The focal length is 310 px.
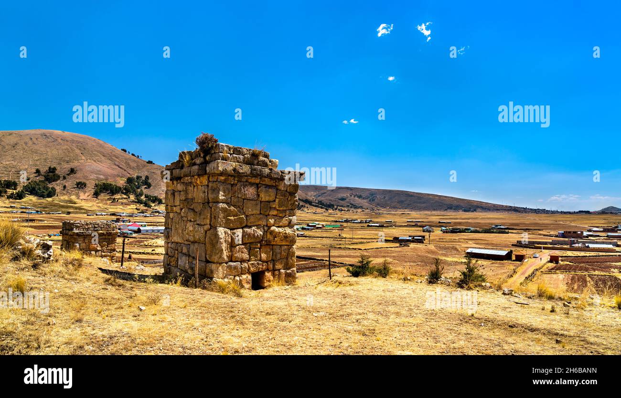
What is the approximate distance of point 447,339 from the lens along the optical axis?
5.20 metres

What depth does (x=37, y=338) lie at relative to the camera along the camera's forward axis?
391 cm

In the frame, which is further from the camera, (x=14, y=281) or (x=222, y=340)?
(x=14, y=281)

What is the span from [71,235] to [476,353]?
16.3m

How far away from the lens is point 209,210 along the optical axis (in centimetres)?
848

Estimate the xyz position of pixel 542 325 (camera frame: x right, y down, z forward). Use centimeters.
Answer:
(450, 245, 607)

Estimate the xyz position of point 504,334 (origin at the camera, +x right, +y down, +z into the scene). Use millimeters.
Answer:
(3434, 2401, 5559)

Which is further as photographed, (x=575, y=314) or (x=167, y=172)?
(x=167, y=172)

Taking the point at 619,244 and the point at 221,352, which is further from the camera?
the point at 619,244

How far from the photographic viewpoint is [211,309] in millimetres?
6145

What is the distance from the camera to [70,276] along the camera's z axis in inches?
280

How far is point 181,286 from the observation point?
8.41 meters

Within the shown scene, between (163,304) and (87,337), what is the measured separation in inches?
77.8

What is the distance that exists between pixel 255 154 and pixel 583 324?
8.62m

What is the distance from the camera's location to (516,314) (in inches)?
271

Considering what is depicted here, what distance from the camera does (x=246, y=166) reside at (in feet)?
29.2

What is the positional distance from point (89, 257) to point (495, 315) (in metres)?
13.3

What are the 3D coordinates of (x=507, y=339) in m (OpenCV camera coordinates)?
(3.32, 2.37, 5.30)

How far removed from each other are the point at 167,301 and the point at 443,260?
31.0 metres

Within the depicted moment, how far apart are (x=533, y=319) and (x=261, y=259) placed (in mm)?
6827

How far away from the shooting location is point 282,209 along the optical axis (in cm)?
999
